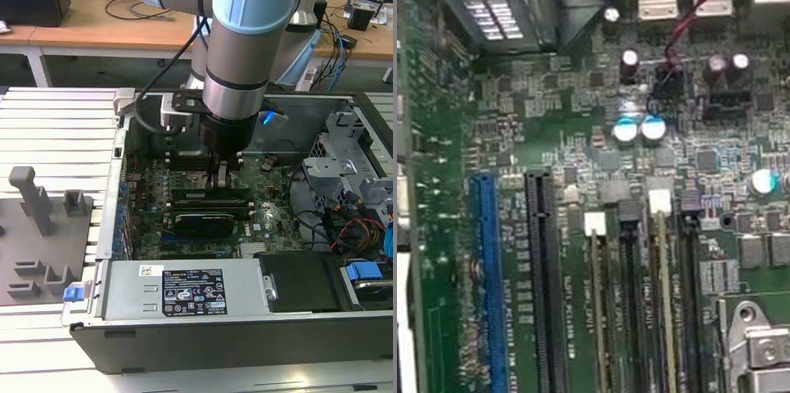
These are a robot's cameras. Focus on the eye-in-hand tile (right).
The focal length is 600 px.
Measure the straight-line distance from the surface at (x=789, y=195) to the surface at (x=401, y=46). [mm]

I'd say 132 millimeters.

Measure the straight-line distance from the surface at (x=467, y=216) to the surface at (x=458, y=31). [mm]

I'd say 55 millimeters.

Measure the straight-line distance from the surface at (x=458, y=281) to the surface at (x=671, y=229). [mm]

I'd say 73 millimeters.

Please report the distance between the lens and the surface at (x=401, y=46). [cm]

It's about 14.2 centimeters away.

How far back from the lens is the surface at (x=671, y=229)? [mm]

202 millimeters or so.

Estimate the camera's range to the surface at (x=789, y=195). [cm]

20.5 centimeters from the camera.

